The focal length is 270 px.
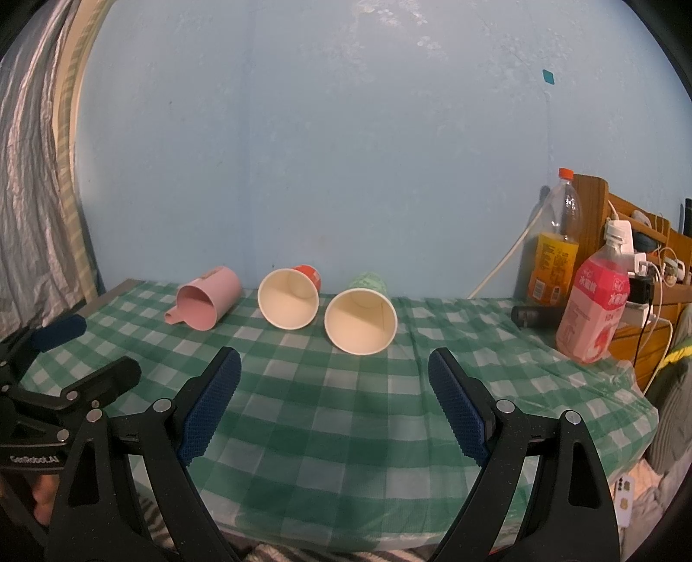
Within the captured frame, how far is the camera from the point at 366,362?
0.303m

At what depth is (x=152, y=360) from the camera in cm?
27.6

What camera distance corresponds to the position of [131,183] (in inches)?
16.76

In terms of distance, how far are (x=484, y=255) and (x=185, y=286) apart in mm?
493

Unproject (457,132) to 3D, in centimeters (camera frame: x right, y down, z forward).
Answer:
(19.6, -24.3, 35.5)

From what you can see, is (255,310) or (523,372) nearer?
(523,372)

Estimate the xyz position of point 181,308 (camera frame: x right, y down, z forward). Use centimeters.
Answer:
(-23.4, 4.0, 34.9)

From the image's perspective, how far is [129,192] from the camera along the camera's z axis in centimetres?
43.4

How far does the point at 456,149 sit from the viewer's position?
36.6 centimetres

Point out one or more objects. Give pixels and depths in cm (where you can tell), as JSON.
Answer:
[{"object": "red paper cup", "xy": [290, 298], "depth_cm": 40.2}, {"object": "pink bottle", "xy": [595, 311]}, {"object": "green paper cup", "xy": [361, 320], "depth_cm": 35.7}, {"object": "pink plastic mug", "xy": [206, 301]}, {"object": "orange-capped bottle", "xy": [558, 242], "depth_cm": 32.6}, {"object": "green-and-white checked cloth", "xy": [329, 415], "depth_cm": 22.9}]

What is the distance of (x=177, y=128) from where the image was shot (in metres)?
0.380

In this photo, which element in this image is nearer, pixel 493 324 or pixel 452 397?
pixel 452 397

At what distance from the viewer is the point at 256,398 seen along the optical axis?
0.243m

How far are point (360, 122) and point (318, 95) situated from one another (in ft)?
0.272

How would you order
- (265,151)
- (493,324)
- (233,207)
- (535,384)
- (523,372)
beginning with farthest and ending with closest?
(233,207) → (265,151) → (493,324) → (523,372) → (535,384)

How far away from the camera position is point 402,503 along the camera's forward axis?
141 millimetres

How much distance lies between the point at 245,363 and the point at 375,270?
0.877ft

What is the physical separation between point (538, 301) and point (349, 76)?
498mm
